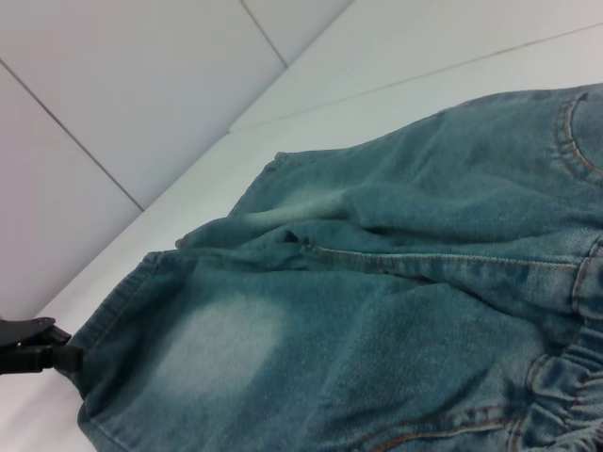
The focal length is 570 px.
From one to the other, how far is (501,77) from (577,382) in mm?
339

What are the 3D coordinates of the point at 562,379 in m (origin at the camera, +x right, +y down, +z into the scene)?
(0.103, 0.061, 0.233)

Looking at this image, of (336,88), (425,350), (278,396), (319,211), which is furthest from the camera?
(336,88)

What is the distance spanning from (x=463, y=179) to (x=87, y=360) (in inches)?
13.89

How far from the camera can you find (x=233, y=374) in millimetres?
390

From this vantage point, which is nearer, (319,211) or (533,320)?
(533,320)

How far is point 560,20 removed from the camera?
0.518m

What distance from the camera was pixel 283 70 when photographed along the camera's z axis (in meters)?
1.071

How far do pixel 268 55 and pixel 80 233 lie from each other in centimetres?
46.1

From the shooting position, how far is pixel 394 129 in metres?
0.558

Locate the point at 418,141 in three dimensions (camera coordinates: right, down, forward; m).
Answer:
(0.088, -0.068, 0.451)

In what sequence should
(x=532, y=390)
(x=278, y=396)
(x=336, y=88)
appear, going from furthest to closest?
(x=336, y=88) > (x=278, y=396) > (x=532, y=390)

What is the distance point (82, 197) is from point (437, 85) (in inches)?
22.32

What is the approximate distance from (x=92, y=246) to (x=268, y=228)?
483 millimetres

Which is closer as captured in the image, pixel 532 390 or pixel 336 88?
pixel 532 390

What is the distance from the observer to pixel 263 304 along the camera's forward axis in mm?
431

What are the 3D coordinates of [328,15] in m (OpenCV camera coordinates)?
(0.041, -0.416, 1.126)

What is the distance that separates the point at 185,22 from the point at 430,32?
437 millimetres

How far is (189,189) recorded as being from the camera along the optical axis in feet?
2.775

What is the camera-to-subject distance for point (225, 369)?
1.312ft

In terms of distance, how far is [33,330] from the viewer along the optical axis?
0.520 m

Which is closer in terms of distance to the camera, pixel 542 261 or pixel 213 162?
pixel 542 261

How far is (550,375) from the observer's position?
23.8 centimetres
